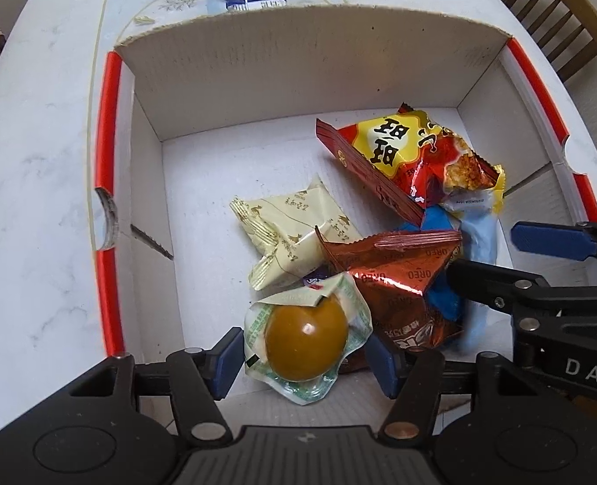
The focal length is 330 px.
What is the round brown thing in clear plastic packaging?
a wrapped brown egg
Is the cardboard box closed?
No, the box is open at the top.
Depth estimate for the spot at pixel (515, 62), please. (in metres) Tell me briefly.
Roughly 0.181 metres from the viewpoint.
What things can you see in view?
cardboard box, snack packets, wrapped brown egg, gripper, table
